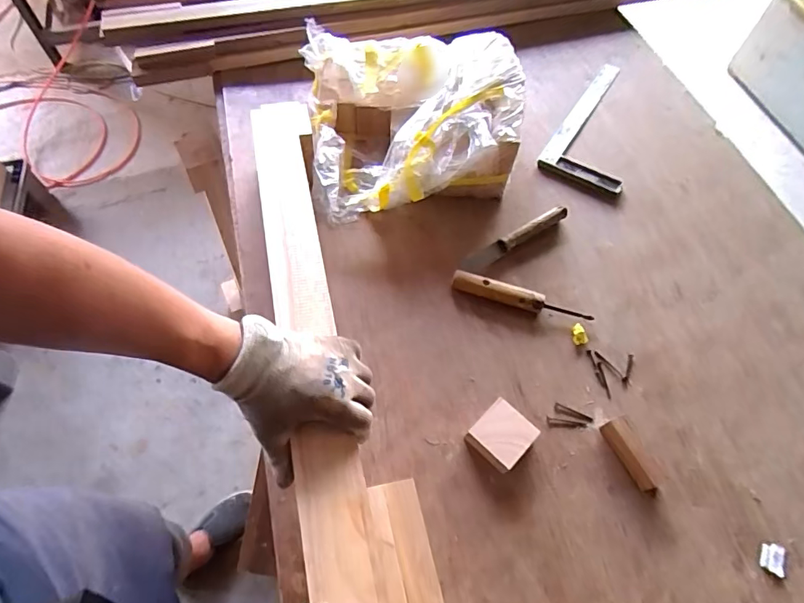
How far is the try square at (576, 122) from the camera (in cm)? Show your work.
Opposite edges: (609, 64), (609, 198)
Physical size across the line of sight: about 22.5 cm
Size in the image = 198 - 64 = 134 px
Focal length: about 480 px
Distance from the camera = focal length * physical size / size in the image = 480 * 22.5 / 134 = 80.6 cm
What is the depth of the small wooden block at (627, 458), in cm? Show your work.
Opposite edges: (608, 420), (656, 491)
Physical size across the line of sight: about 9.8 cm
Size in the image = sqrt((656 - 608)^2 + (491 - 420)^2) = 86 px
Distance from the camera = focal length * physical size / size in the image = 480 * 9.8 / 86 = 54.7 cm
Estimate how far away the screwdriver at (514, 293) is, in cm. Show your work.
Opposite edges: (452, 278), (594, 320)
Physical size across the line of sight: about 20.0 cm
Size in the image = sqrt((594 - 452)^2 + (320 - 278)^2) = 148 px
Distance from the camera = focal length * physical size / size in the image = 480 * 20.0 / 148 = 64.9 cm
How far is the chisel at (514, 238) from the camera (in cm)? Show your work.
Opposite edges: (465, 271), (566, 207)
Physical size across the line of sight: about 17.5 cm
Size in the image = sqrt((566 - 465)^2 + (271 - 207)^2) = 120 px
Distance from the camera = focal length * physical size / size in the image = 480 * 17.5 / 120 = 70.0 cm
